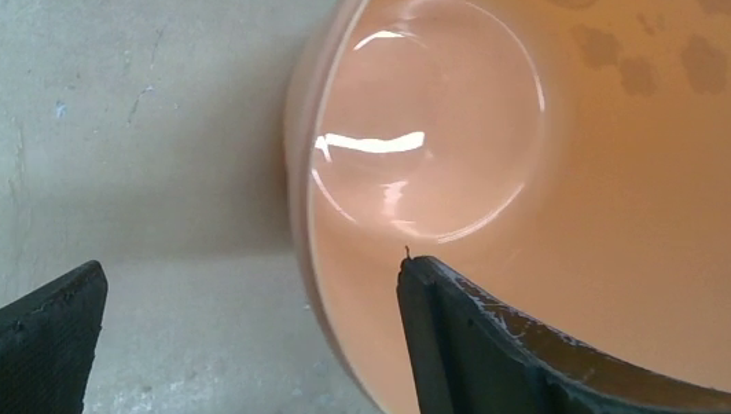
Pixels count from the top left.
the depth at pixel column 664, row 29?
0.261 m.
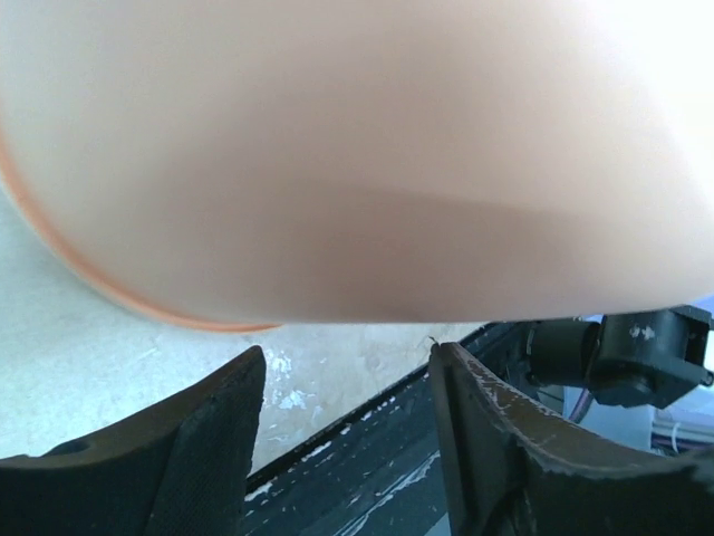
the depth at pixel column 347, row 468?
0.324 m.
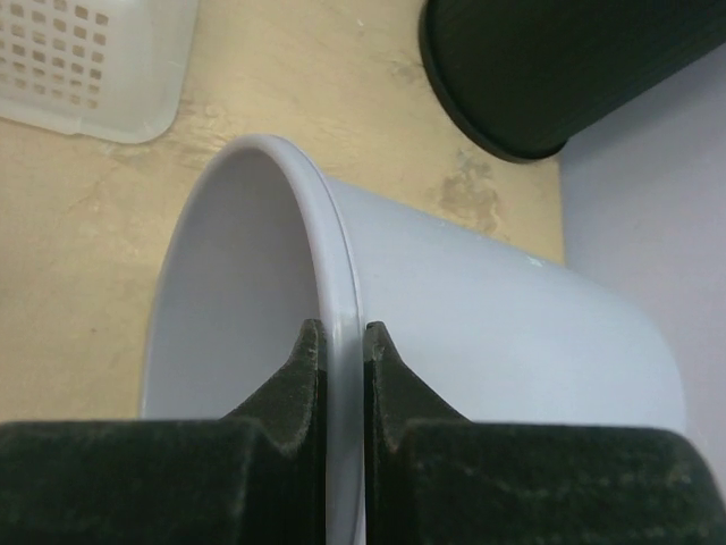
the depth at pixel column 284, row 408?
0.082 m.
